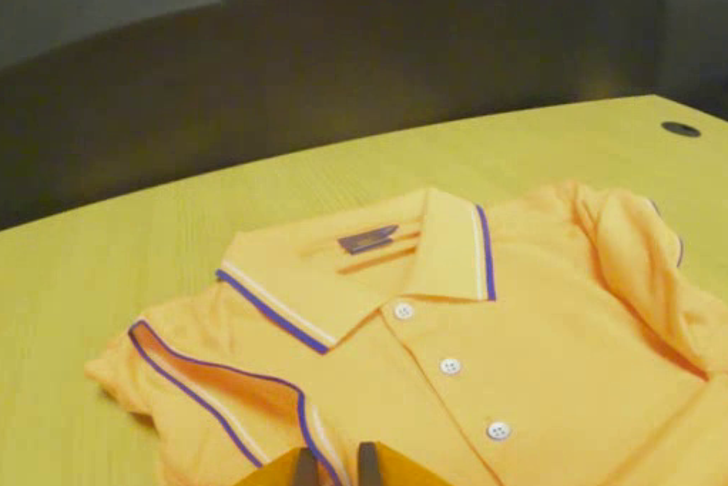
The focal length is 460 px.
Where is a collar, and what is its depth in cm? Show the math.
Position in the image: (281, 274)
Opposite edges: (249, 300), (490, 242)
Size in pixels = √((490 − 249)² + (300 − 242)²) = 248 px
Real size ≈ 16.1 cm
Depth = focal length × real size ÷ size in pixels = 460 × 16.1 ÷ 248 = 29.9 cm
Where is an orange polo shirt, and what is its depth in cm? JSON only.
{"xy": [496, 338], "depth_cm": 22.1}
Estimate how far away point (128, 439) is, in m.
0.191
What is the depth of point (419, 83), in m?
0.526
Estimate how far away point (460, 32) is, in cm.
50.0
